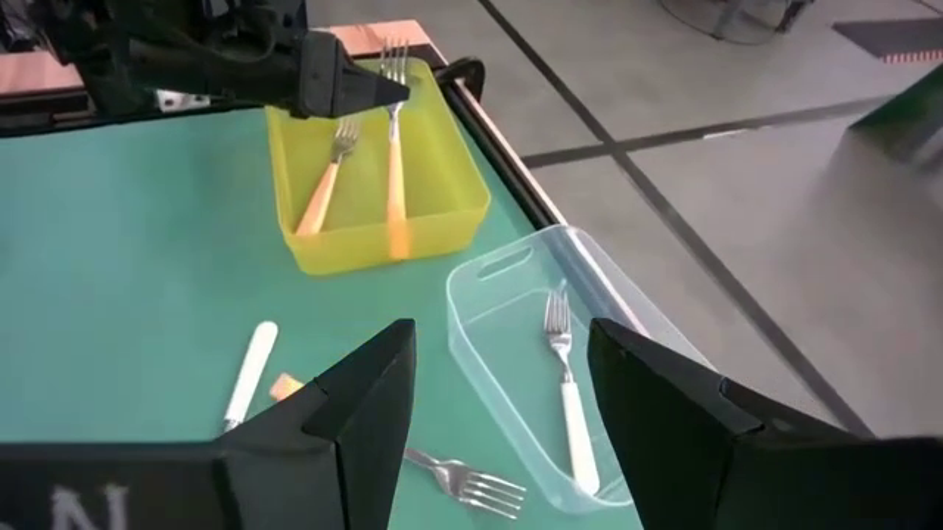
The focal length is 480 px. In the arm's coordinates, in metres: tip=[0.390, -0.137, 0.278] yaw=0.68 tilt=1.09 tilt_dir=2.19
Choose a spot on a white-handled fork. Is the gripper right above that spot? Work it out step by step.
White-handled fork: at (568, 398)
Going straight down, the gripper lands: below the image
Gap right in the image ≈ 0.099 m
Gap up in the image ≈ 0.116 m
Image right, in the arm's axes = (cos(yaw), sin(yaw)) = (cos(0.68), sin(0.68)) = (0.778, 0.629)
Image up, in the arm's axes = (-sin(yaw), cos(yaw)) = (-0.629, 0.778)
Move = gap right × image right + gap up × image up = 0.099 × (0.778, 0.629) + 0.116 × (-0.629, 0.778) = (0.004, 0.153) m
New position = tip + move = (0.390, -0.137) + (0.004, 0.153) = (0.394, 0.016) m
Length of the move = √(0.004² + 0.153²) = 0.153 m
Lined up (within 0.02 m)? 0.153 ≥ 0.02, so no
